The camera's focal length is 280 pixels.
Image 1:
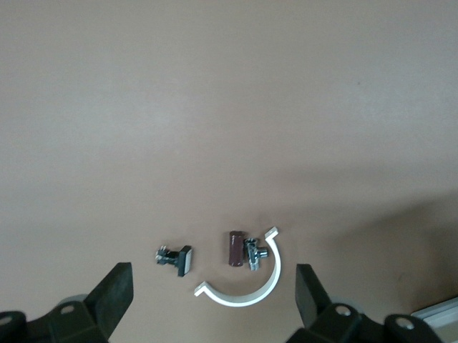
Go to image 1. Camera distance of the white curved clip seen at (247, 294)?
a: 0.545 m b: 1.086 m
a
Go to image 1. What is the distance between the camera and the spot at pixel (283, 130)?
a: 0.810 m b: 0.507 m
b
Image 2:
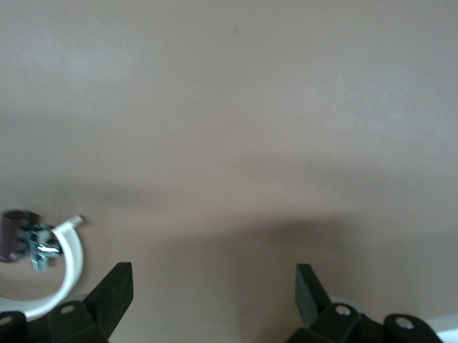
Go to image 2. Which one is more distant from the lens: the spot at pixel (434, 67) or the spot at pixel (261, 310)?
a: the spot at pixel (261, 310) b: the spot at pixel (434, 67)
a
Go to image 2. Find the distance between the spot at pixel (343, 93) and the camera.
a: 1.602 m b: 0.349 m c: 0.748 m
b
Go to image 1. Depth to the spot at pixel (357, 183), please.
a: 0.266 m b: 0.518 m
b
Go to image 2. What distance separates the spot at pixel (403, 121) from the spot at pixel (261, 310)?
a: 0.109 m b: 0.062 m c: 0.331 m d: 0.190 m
c
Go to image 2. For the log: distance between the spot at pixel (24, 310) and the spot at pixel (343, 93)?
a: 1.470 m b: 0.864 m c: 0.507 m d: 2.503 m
c
